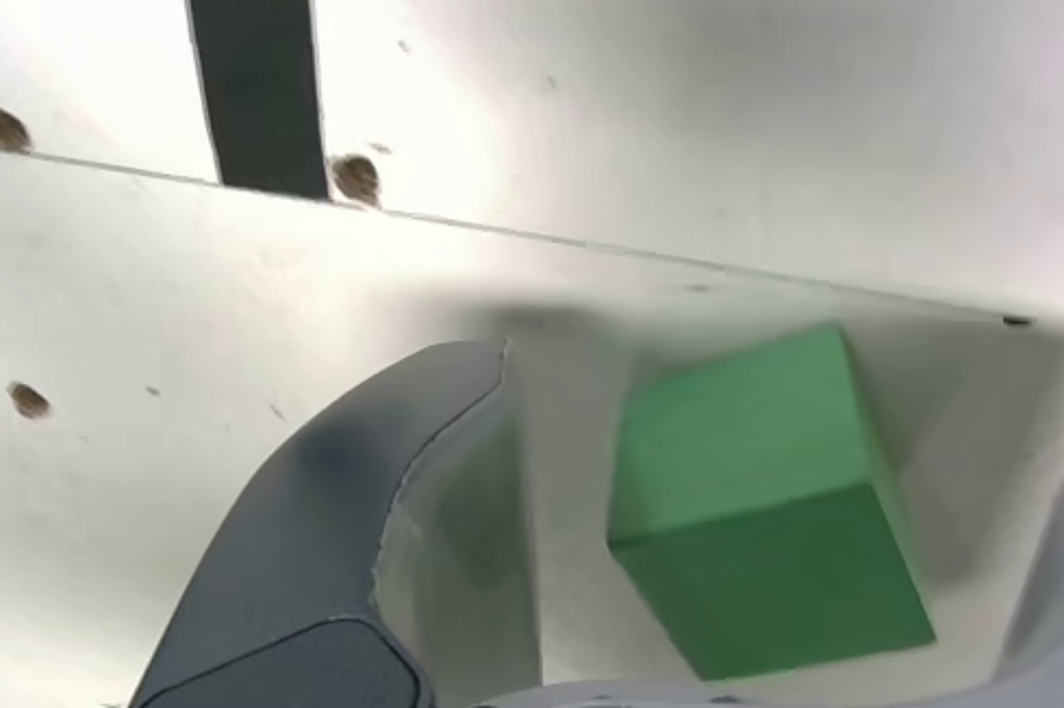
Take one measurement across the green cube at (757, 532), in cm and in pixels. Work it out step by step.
Physical span ≈ 5.3 cm
Endpoints: (708, 366), (798, 665)
Apparent span = √((798 - 708)² + (665 - 366)²) = 312 px
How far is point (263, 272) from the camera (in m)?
0.16
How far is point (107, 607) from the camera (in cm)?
24.4
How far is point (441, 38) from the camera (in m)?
0.12
